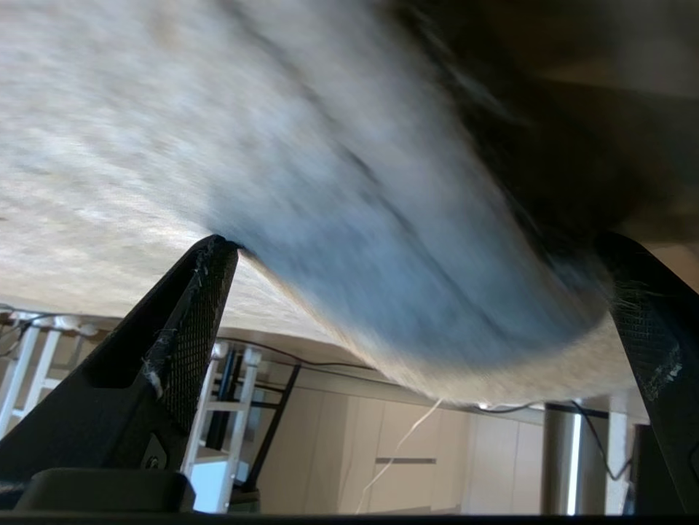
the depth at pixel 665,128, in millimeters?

81mm, roughly.

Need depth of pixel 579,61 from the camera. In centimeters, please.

Pixel 579,61 sits about 7.0cm away.

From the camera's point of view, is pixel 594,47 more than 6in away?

no

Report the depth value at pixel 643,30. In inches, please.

That's 2.6in.

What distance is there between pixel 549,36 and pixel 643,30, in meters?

It comes to 0.013m.

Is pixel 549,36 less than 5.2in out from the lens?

yes

